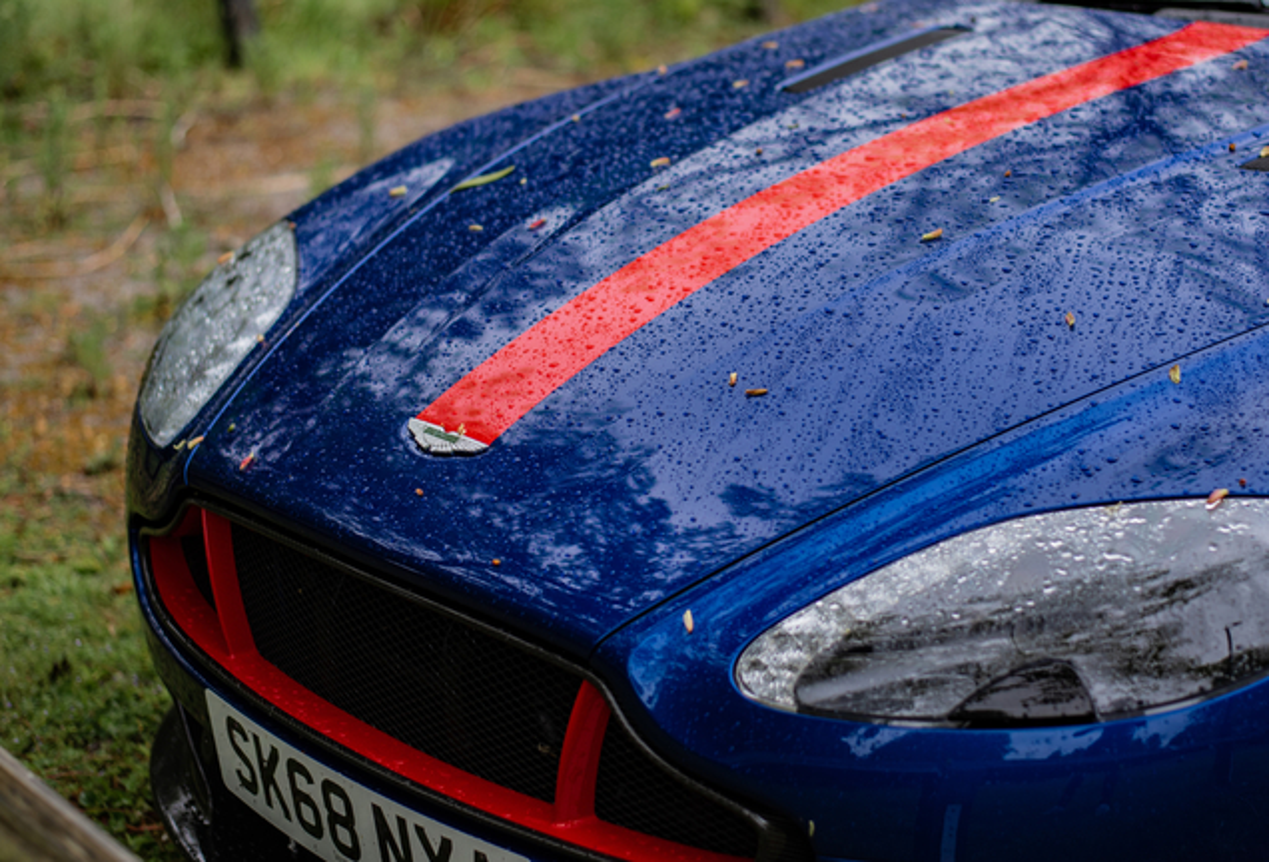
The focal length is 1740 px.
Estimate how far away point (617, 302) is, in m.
2.336
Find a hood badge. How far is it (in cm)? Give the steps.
Location: (443, 439)
Edge pixels: (410, 430), (487, 447)
Span in the image = √((487 − 410)² + (447 − 430)²) = 79 px
Actual span ≈ 10.0 cm
Distance from the camera = focal length × actual span / span in the image = 1740 × 10.0 / 79 = 220.3 cm
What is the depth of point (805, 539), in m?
1.980
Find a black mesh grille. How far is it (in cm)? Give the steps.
Location: (406, 667)
Edge pixels: (238, 571), (557, 751)
Span in the image = √((557 − 238)² + (751 − 571)²) = 366 px
Actual span ≈ 44.5 cm
Distance from the camera = focal length × actual span / span in the image = 1740 × 44.5 / 366 = 211.6 cm
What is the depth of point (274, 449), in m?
2.267
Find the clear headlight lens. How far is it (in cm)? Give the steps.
Location: (218, 330)
Edge pixels: (146, 430), (290, 228)
Span in the image = √((290 − 146)² + (430 − 228)²) = 248 px
Actual span ≈ 37.4 cm
Distance from the camera = focal length × actual span / span in the image = 1740 × 37.4 / 248 = 262.4 cm
